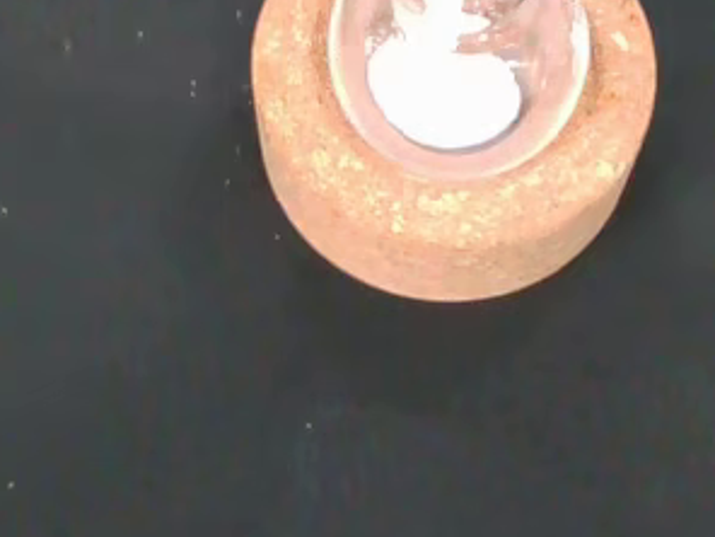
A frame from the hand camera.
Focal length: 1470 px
- Tell me the distance from the viewpoint to the surface at (638, 298).
Options: 0.301 metres | 0.179 metres | 0.106 metres
- 0.301 metres
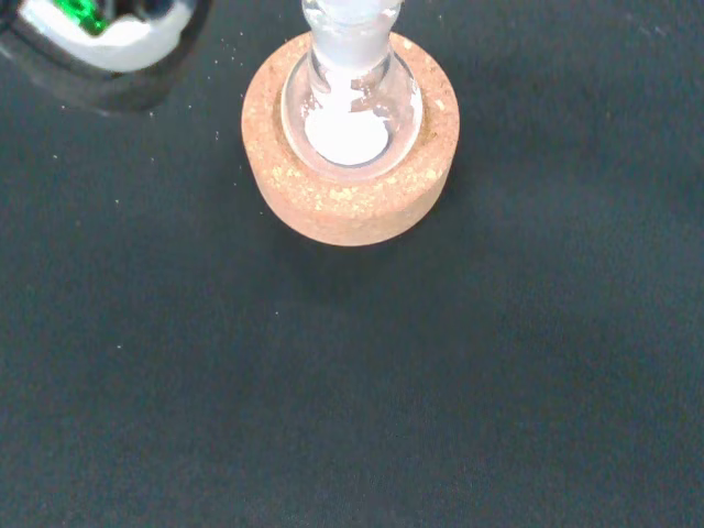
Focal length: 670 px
- Tell me the distance from the viewpoint to the surface at (526, 72).
Options: 0.063 metres | 0.133 metres | 0.282 metres
- 0.282 metres
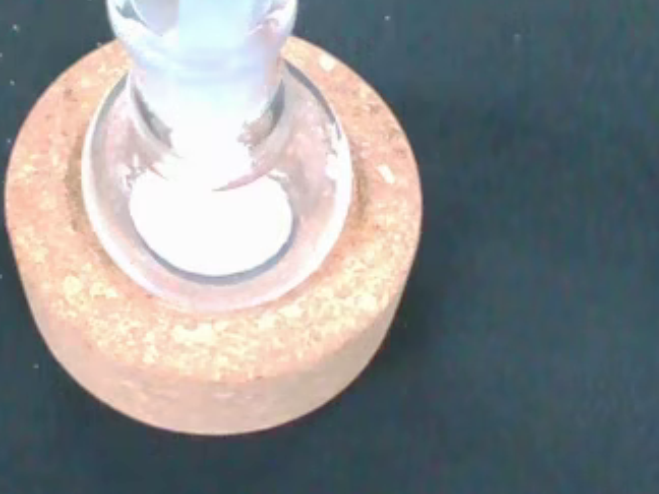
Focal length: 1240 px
- Tell me the distance from the viewpoint to the surface at (342, 458).
Options: 0.412 metres | 0.244 metres
- 0.244 metres
